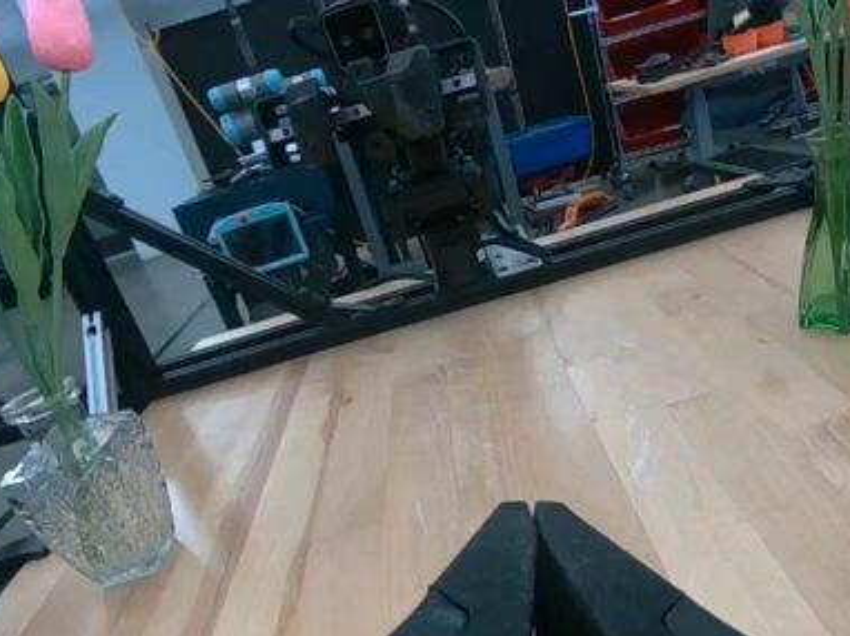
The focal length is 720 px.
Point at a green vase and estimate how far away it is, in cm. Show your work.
Position in the image: (848, 303)
Edges: (846, 125), (846, 332)
Span in pixels = 332 - 125 = 207 px
Actual span: about 13.0 cm
Distance = focal length * actual span / span in pixels = 720 * 13.0 / 207 = 45.2 cm
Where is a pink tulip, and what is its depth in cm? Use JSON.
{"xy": [61, 41], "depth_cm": 43.7}
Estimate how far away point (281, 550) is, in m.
0.438
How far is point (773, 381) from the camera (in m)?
0.448
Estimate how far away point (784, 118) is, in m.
3.634
